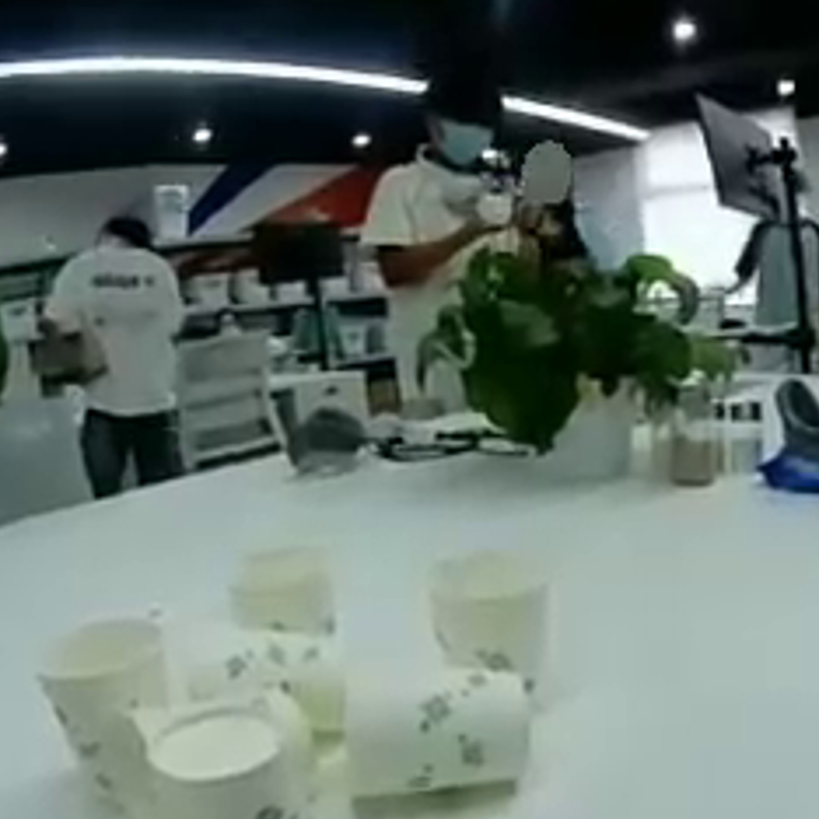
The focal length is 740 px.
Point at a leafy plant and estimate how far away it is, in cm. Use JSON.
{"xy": [537, 330], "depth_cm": 83.0}
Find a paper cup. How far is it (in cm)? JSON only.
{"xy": [446, 729], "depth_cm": 32.6}
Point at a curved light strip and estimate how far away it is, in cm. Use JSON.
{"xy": [64, 64], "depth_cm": 313.4}
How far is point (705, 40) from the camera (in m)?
4.046
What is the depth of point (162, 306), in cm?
255.1
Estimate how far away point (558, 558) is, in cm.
67.5
